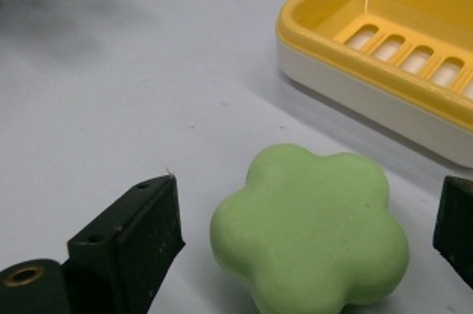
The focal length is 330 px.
**If you read the photo like a line of English text, does the green soap come after or before the middle?**
after

**Hooking the yellow soap dish at pixel column 457, row 70 and towing it rightward across the picture would take it which way, toward the centre or away from the centre?**
away from the centre

